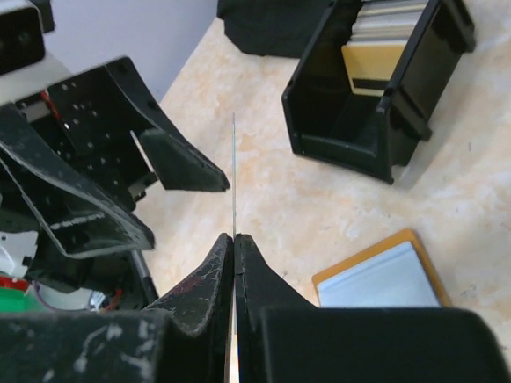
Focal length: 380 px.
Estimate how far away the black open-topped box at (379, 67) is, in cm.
35.6
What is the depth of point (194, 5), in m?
0.741
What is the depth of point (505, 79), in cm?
30.8
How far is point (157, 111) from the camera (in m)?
0.259
